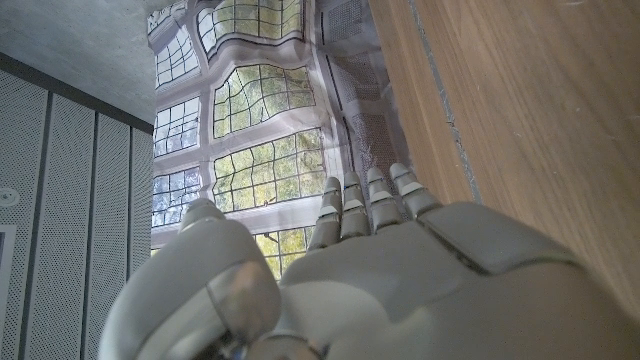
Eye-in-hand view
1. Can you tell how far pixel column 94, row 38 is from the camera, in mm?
Around 993 millimeters
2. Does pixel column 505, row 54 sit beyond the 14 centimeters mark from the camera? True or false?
True
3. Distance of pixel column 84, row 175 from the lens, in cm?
Around 119.6 centimeters
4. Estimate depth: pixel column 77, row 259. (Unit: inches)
Around 43.5 inches
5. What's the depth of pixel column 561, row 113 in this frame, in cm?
Around 15.1 centimeters
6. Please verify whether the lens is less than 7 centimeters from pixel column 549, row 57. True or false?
False
